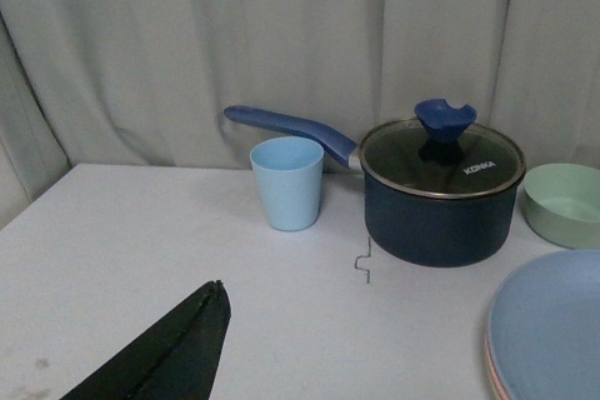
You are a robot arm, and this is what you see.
1. In gripper terms, how much left/right and up/down until the tool tip points at the light blue plate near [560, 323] in mm? Just the number. Count left and down as positive.
(-151, 251)
2. Looking at this photo, what's the depth of the light blue plate in mm? Just the number.
429
3. how much left or right till im lined up with the pot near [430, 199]
Give it in mm. Just the number. Count left as positive.
-41
